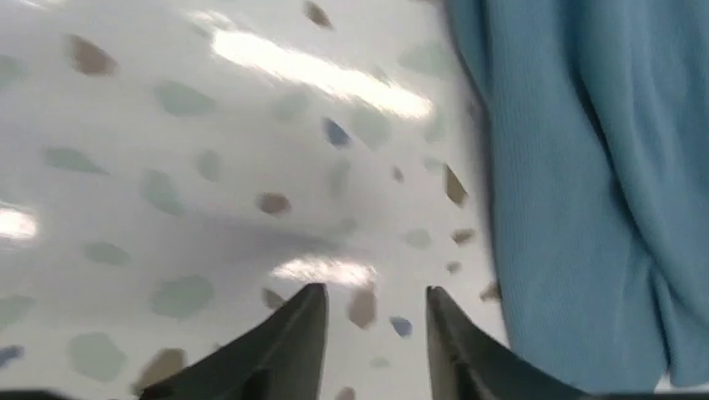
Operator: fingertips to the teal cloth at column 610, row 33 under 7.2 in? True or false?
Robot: true
